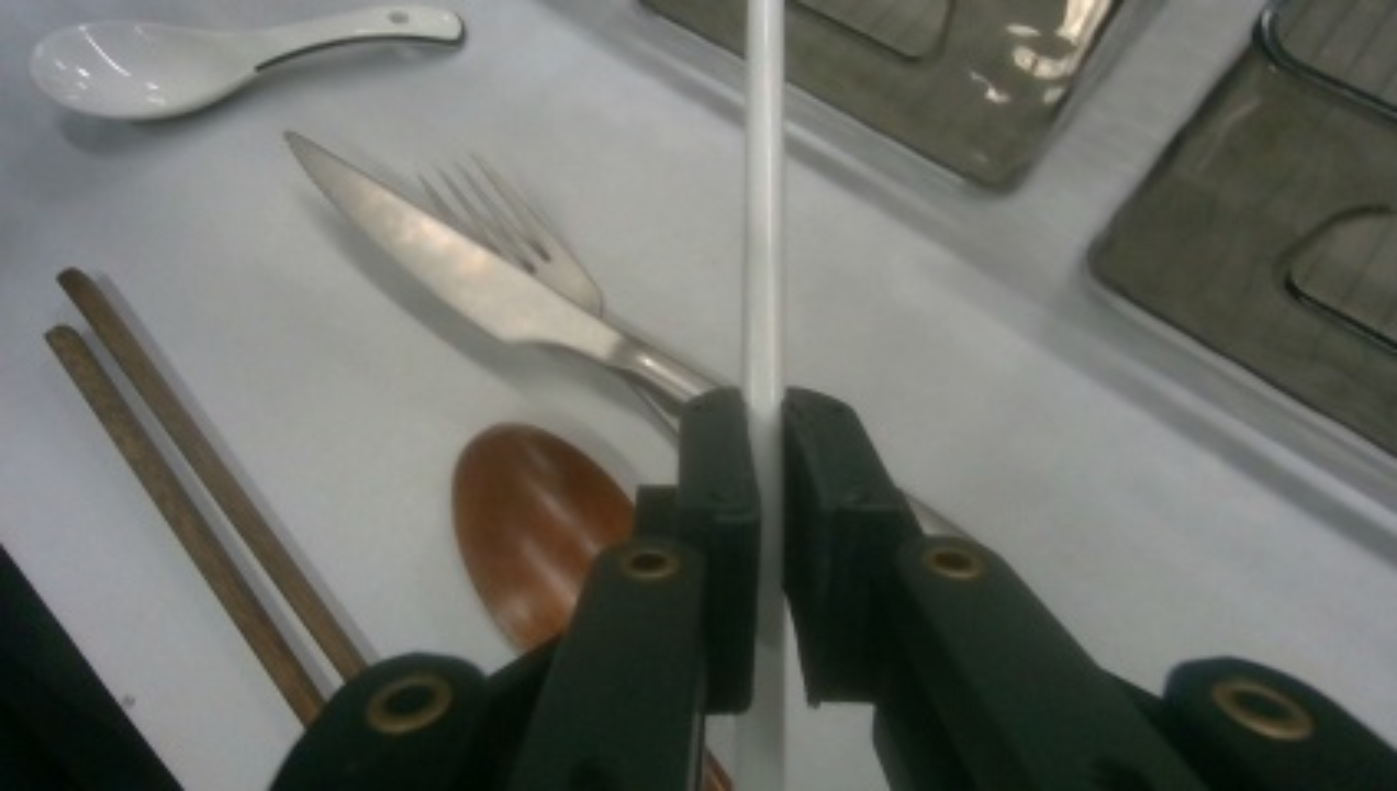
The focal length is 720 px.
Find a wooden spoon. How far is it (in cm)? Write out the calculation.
Location: (541, 505)
Edge pixels: (478, 593), (576, 448)
Apparent span = sqrt((576 - 478)**2 + (593 - 448)**2) = 175 px
Actual span ~ 4.0 cm
Depth = focal length * actual span / apparent span = 720 * 4.0 / 175 = 16.5 cm
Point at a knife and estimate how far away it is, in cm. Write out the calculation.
Location: (512, 304)
Edge pixels: (469, 313), (499, 262)
Apparent span = sqrt((499 - 469)**2 + (313 - 262)**2) = 59 px
Actual span ~ 1.6 cm
Depth = focal length * actual span / apparent span = 720 * 1.6 / 59 = 19.5 cm
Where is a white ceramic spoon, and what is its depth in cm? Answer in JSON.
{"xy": [120, 70], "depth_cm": 23.7}
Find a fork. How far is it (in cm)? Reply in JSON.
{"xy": [492, 215], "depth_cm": 22.2}
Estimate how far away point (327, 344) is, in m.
0.209
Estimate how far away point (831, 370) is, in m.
0.196
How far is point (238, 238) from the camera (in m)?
0.225
